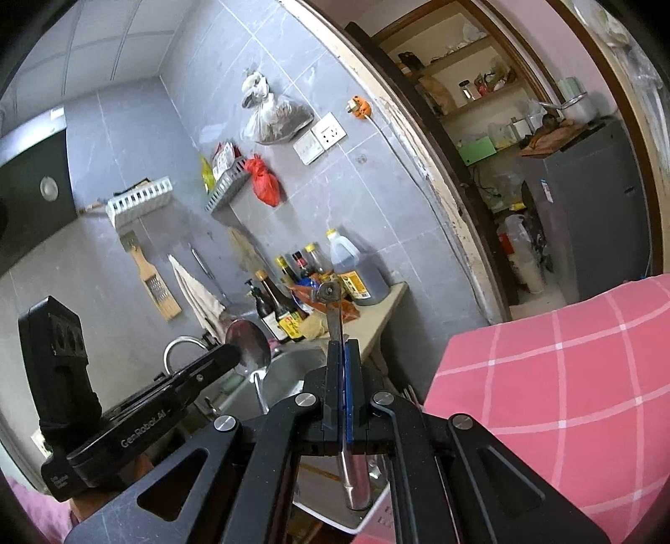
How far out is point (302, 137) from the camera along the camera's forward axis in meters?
0.683

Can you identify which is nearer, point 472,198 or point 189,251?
point 189,251

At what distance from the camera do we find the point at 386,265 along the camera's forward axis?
785 mm

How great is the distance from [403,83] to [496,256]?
1.126 m

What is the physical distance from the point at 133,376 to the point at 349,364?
2.803 ft

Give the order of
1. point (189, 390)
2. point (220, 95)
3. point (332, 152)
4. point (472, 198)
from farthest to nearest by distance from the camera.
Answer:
1. point (472, 198)
2. point (220, 95)
3. point (332, 152)
4. point (189, 390)

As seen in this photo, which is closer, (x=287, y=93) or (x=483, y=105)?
(x=287, y=93)

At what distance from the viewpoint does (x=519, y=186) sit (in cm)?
133.9

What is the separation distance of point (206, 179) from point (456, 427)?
1.040 metres

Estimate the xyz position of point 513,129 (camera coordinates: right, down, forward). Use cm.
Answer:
(117.4, -101.3, 117.5)

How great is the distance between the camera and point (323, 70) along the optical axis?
0.543 meters

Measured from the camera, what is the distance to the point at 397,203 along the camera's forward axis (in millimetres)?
666

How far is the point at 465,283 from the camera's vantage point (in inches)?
26.68

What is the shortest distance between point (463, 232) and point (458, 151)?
116.5cm

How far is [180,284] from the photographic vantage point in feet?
2.529

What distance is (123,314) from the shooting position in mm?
615

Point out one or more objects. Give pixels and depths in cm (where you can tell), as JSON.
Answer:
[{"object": "pink cloth", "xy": [545, 377], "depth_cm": 22.0}, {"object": "steel Y-peeler", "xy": [333, 309]}, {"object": "spoon", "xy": [247, 347], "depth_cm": 17.6}]

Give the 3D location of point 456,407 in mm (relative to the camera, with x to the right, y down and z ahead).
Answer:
(161, 169, 289)
